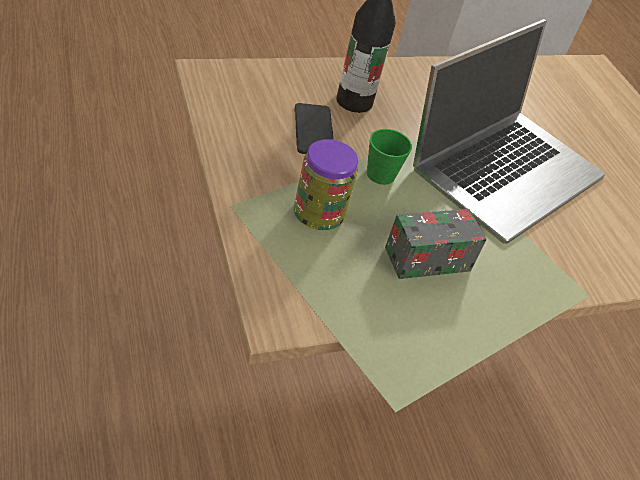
(1) Depth-wise, how much farther is the laptop near (496, 139) than the jar near (326, 184)? (Unit: metres)
Solution: 0.32 m.
(2) Estimate how far from the lens the box near (434, 243) is. (Unit: metres)
Solution: 1.11 m.
(3) What's the camera depth reading for the cup near (382, 163)? (Unit: metres)
Solution: 1.26 m.
(4) Quick check: how far is the point at (263, 205) from the box near (434, 243)? (Unit: metres)
Solution: 0.30 m.
